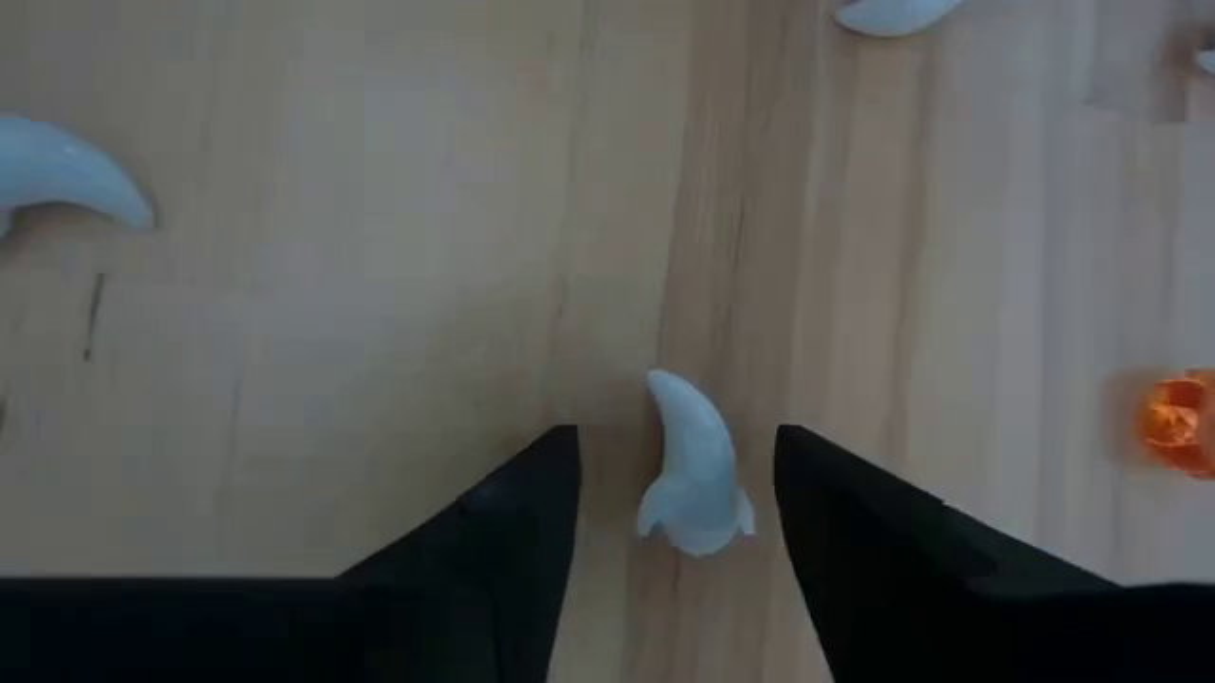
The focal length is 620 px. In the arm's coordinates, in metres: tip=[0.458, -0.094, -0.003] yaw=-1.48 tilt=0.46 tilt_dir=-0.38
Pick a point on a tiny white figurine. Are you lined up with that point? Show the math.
Tiny white figurine: at (693, 503)
Spot straight below the gripper: (673, 448)
Offset right in the picture ≈ 0.001 m
Offset up in the picture ≈ -0.008 m
Picture right, in the arm's axes = (cos(yaw), sin(yaw)) = (cos(-1.48), sin(-1.48)) = (0.091, -0.996)
Picture up, in the arm's axes = (-sin(yaw), cos(yaw)) = (0.996, 0.091)
Move = offset right * picture right + offset up * picture up = 0.001 * (0.091, -0.996) + (-0.008) * (0.996, 0.091) = (-0.008, -0.002) m
Goal = tip + move = (0.458, -0.094) + (-0.008, -0.002) = (0.450, -0.096) m
Length of the move = sqrt((-0.008)^2 + (-0.002)^2) = 0.008 m
Lined up (within 0.02 m)? 0.008 < 0.02, so yes
